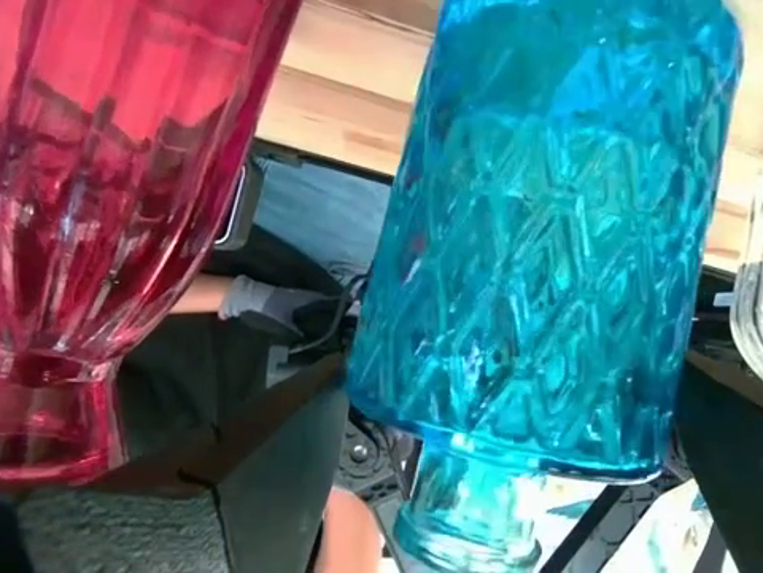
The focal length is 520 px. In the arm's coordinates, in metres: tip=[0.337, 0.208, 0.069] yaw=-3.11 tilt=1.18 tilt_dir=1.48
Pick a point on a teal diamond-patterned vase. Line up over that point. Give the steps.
Teal diamond-patterned vase: at (530, 309)
Spot straight below the gripper: (604, 55)
Gap right in the picture ≈ -0.003 m
Gap up in the picture ≈ 0.028 m, after correcting for the viewing angle (in raw pixels, the point is below the landing spot)
Picture right, in the arm's axes = (cos(yaw), sin(yaw)) = (cos(-3.11), sin(-3.11)) = (-1.000, -0.032)
Picture up, in the arm's axes = (-sin(yaw), cos(yaw)) = (0.032, -1.000)
Move = gap right × picture right + gap up × picture up = -0.003 × (-1.000, -0.032) + 0.028 × (0.032, -1.000) = (0.004, -0.028) m
New position = tip + move = (0.337, 0.208) + (0.004, -0.028) = (0.341, 0.180) m
Length of the move = √(0.004² + (-0.028)²) = 0.028 m
Lined up to begin with (within 0.02 m)? 0.028 ≥ 0.02, so no
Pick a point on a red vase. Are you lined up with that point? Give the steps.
Red vase: at (105, 93)
Spot straight below the gripper: (604, 55)
Gap right in the picture ≈ -0.079 m
Gap up in the picture ≈ 0.030 m, after correcting for the viewing angle (in raw pixels, the point is below the landing spot)
Picture right, in the arm's axes = (cos(yaw), sin(yaw)) = (cos(-3.11), sin(-3.11)) = (-1.000, -0.032)
Picture up, in the arm's axes = (-sin(yaw), cos(yaw)) = (0.032, -1.000)
Move = gap right × picture right + gap up × picture up = -0.079 × (-1.000, -0.032) + 0.030 × (0.032, -1.000) = (0.080, -0.027) m
New position = tip + move = (0.337, 0.208) + (0.080, -0.027) = (0.417, 0.181) m
Length of the move = √(0.080² + (-0.027)²) = 0.084 m
Lined up (within 0.02 m)? 0.084 ≥ 0.02, so no
